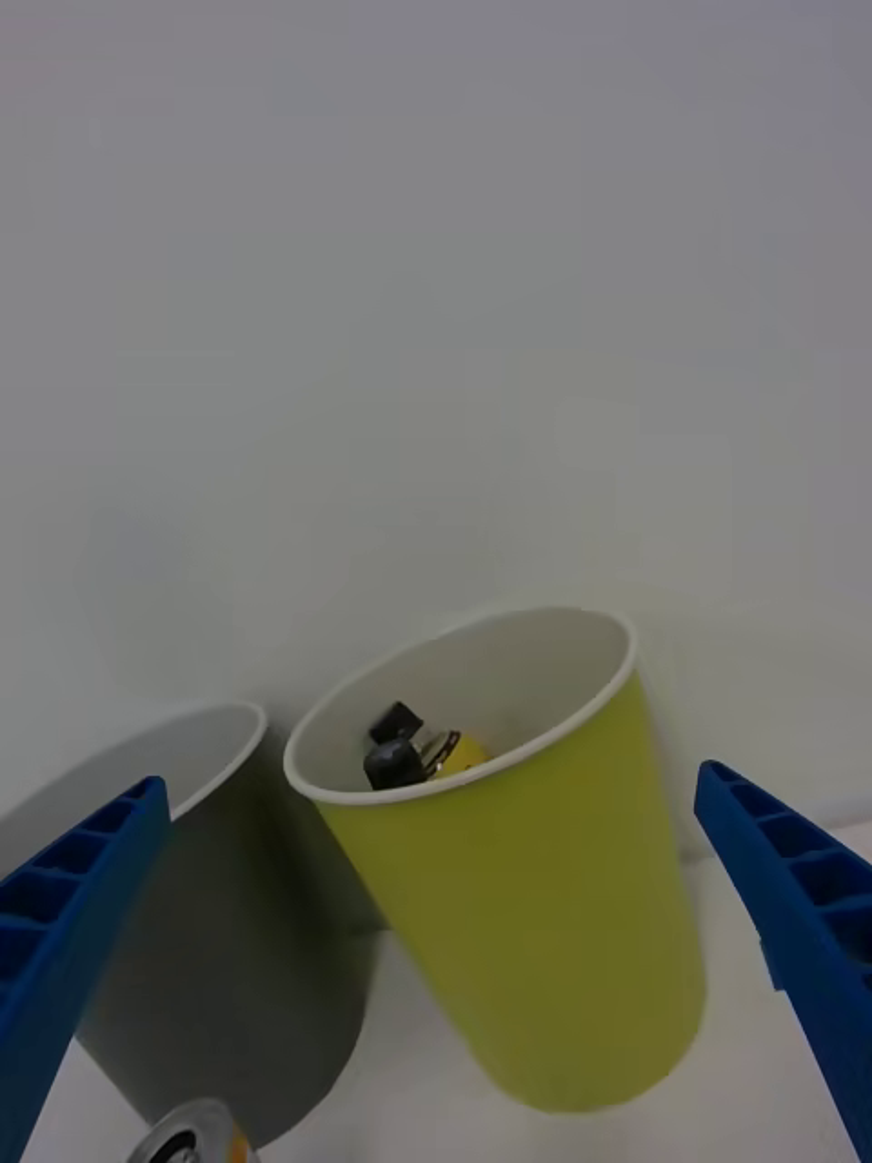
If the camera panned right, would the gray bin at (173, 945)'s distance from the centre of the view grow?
Yes
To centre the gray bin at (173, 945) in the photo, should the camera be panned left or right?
Left
